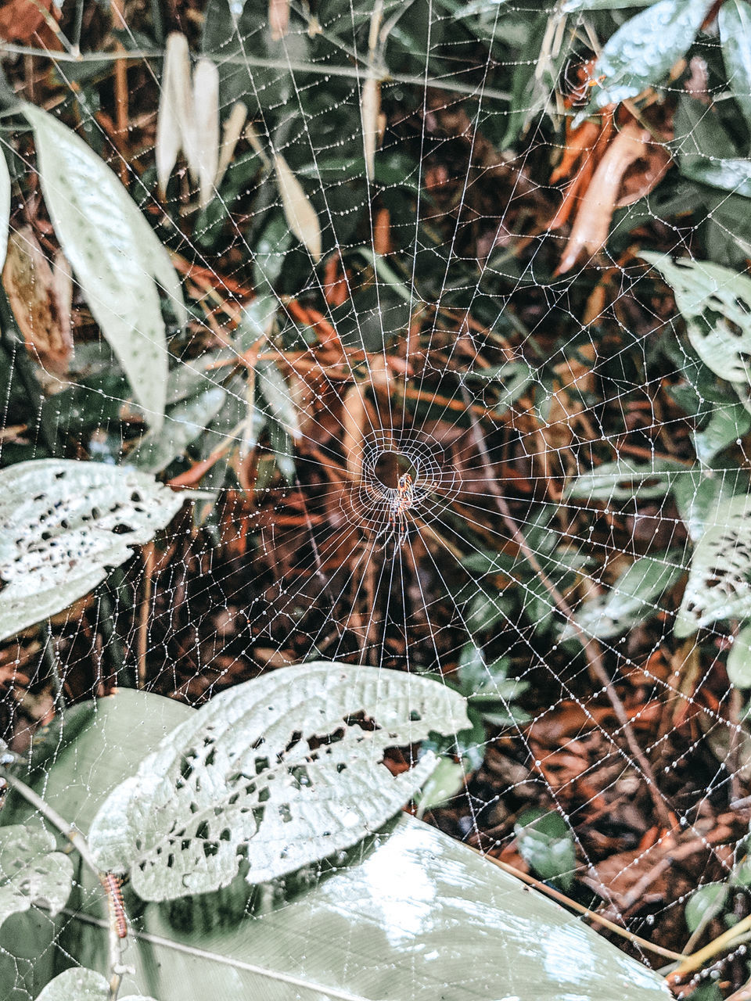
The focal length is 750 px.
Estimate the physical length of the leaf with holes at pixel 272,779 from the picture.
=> about 12.0 cm
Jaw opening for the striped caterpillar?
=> about 0.4 cm
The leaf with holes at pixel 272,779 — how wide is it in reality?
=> about 5.8 cm
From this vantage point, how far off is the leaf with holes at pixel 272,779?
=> about 22.9 cm
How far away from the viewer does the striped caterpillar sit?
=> about 22.0 cm
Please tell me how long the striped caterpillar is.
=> about 1.9 cm
